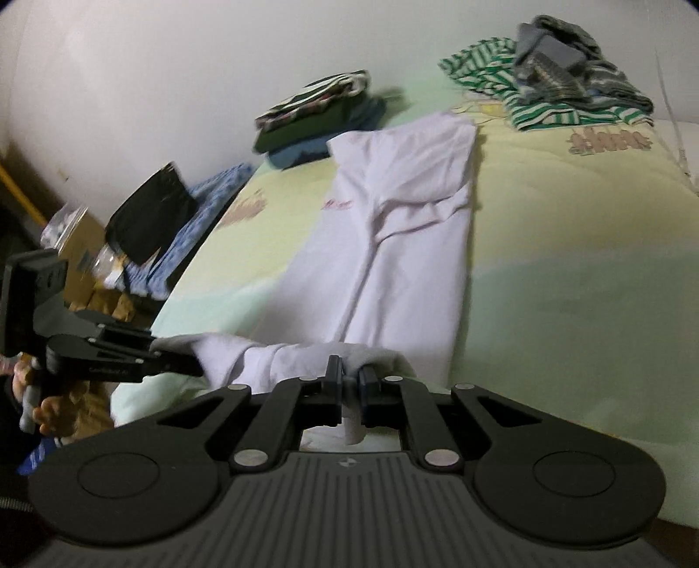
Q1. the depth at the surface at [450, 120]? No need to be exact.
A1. Approximately 0.41m.

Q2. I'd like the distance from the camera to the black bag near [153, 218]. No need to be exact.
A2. 0.73m.

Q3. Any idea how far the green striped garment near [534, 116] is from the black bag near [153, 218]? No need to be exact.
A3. It's about 0.86m.

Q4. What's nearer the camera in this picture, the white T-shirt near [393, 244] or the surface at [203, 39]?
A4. the white T-shirt near [393, 244]

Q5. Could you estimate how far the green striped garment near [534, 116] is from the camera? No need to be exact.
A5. 0.35m.

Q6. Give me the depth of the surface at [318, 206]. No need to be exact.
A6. Somewhere near 0.47m.

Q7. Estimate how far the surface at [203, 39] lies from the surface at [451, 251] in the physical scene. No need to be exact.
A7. About 0.84m.

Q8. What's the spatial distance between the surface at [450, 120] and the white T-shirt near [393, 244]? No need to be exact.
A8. Around 0.23m.

